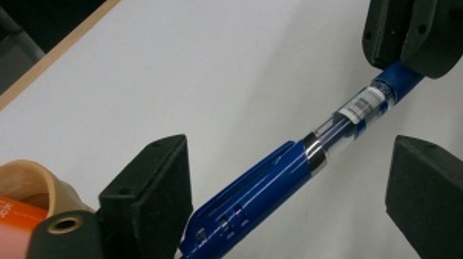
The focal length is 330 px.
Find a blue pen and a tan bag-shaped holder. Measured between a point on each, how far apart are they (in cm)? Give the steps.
Blue pen: pixel (233, 212), depth ≈ 9.7 cm
Tan bag-shaped holder: pixel (22, 180), depth ≈ 13.4 cm
Offset in the image plane ≈ 9.0 cm
Depth offset = 13.4 − 9.7 = 3.7 cm
Total distance = √(offset in the image plane² + depth offset²) = √(9.0² + 3.7²) = 9.7 cm
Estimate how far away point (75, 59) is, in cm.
38.1
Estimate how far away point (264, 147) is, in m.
0.21
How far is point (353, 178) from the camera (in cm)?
17.4
